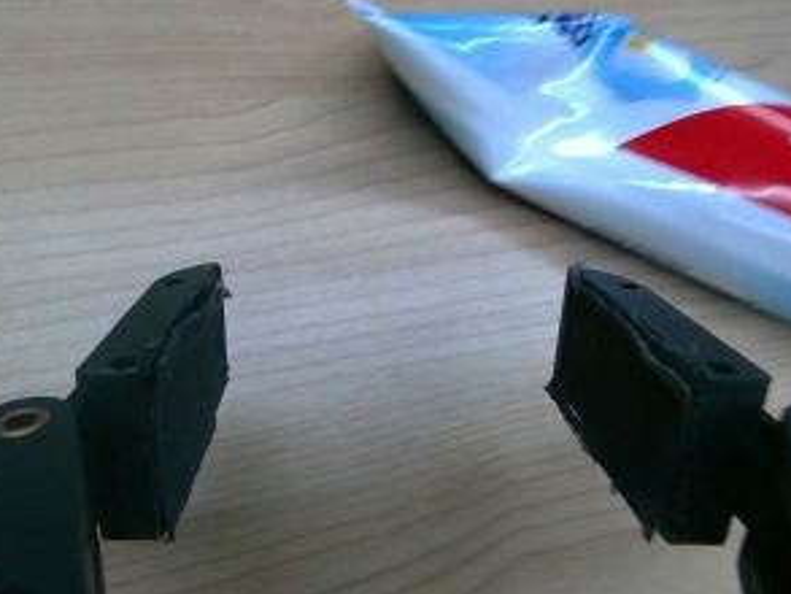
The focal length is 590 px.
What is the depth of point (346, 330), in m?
0.131
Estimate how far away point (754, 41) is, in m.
0.188
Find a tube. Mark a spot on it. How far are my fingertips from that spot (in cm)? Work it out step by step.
Where the fingertips would meet: pixel (387, 312), depth ≈ 11.4 cm
Tube: pixel (711, 179), depth ≈ 12.6 cm
Ahead = object depth - fingertip depth = 12.6 - 11.4 = 1.2 cm
Right of the fingertips ≈ 7.1 cm
Down from the fingertips ≈ -2.8 cm
Straight-line distance = √(ahead² + right² + down²) = √(1.2² + 7.1² + (-2.8)²) = 7.7 cm
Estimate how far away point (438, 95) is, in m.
0.135
